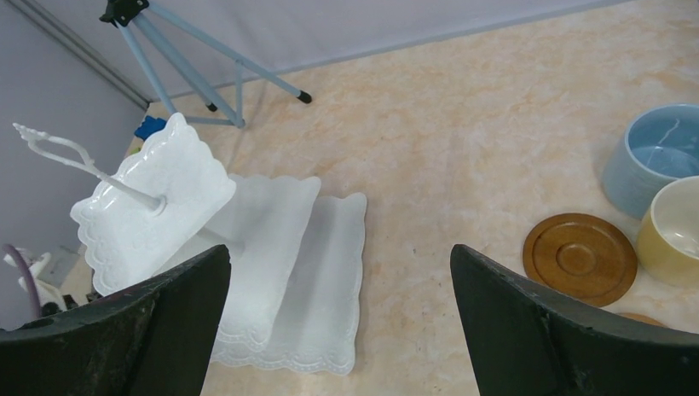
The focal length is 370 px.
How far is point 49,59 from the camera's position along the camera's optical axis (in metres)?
0.80

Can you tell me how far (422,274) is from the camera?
1.557 ft

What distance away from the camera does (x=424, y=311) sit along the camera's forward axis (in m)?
0.45

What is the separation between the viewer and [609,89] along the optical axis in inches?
19.54

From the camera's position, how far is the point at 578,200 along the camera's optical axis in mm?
444

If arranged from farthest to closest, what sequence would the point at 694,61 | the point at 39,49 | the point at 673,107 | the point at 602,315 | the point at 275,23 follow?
the point at 39,49 → the point at 275,23 → the point at 694,61 → the point at 673,107 → the point at 602,315

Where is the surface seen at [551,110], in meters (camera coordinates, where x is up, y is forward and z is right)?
(0.123, 0.513, 0.284)

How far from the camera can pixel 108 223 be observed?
0.35 metres

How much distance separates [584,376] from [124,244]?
0.36 m

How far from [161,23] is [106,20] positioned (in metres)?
0.28

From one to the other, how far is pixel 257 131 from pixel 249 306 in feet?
1.45

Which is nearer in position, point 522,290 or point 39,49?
point 522,290

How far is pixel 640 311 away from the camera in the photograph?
37.0 cm

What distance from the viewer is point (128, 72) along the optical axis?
35.55 inches

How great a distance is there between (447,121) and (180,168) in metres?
0.40

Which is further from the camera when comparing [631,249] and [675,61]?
[675,61]

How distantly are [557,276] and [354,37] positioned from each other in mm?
559

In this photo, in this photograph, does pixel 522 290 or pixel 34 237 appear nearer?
pixel 522 290

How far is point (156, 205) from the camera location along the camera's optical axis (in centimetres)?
33.6

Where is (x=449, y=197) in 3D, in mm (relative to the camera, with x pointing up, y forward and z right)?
(1, 511, 139)

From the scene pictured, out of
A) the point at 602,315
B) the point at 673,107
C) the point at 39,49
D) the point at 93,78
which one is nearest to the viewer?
the point at 602,315

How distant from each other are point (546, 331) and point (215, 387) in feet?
1.79

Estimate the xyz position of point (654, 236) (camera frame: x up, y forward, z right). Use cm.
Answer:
(-3.4, 32.4, 27.2)
